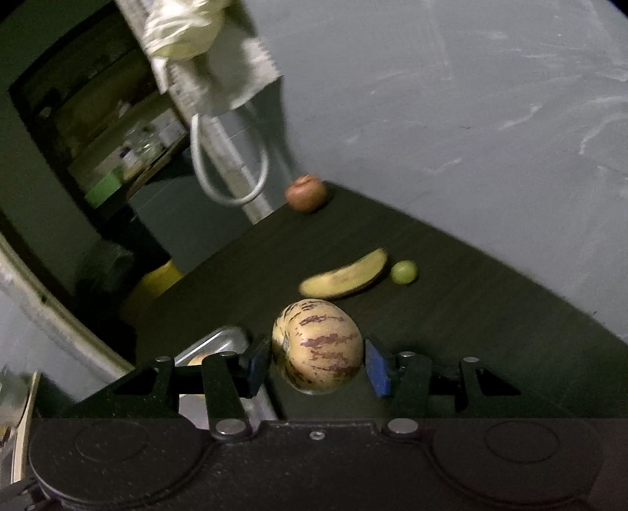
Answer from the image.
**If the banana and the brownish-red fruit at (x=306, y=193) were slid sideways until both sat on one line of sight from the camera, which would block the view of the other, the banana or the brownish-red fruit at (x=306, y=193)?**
the banana

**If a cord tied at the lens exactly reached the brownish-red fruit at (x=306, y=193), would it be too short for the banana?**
no

